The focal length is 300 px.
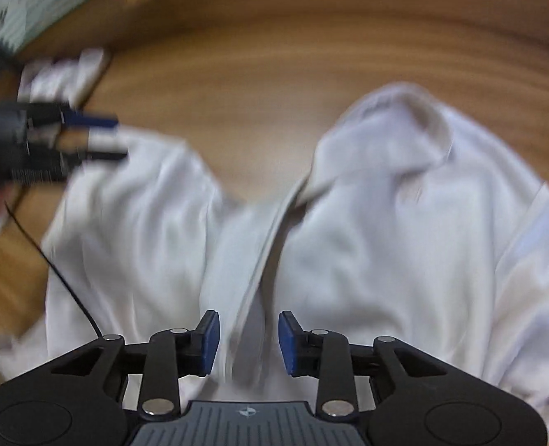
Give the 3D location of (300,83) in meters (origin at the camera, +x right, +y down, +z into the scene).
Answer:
(0.028, -0.136, 0.280)

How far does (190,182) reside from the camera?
0.27 meters

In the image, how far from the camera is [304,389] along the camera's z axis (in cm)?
16.7

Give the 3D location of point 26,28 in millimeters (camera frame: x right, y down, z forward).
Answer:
(-523, -448, 401)

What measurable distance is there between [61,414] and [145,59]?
0.50 meters

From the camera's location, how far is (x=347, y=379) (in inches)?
2.60

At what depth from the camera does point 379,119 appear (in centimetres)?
23.4

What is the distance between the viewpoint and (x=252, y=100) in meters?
0.29

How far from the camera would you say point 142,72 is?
15.50 inches

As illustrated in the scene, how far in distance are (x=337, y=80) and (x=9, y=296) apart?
1.735ft

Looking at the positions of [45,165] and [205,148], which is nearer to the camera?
[45,165]

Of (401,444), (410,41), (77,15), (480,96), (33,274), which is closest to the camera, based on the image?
(401,444)

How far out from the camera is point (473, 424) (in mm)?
43

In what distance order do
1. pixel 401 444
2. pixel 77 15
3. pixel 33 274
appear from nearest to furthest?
pixel 401 444, pixel 33 274, pixel 77 15

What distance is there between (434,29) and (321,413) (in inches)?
14.56

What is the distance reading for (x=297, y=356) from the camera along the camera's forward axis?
0.09m

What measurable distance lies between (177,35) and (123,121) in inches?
7.02

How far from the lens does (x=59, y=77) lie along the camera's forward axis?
1.346ft

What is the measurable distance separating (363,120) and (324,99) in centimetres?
4.7

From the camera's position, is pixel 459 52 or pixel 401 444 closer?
pixel 401 444

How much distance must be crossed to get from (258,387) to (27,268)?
15.01 inches

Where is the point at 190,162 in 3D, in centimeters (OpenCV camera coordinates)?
(-7.8, -5.8, 27.9)

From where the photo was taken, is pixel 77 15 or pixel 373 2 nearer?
pixel 373 2
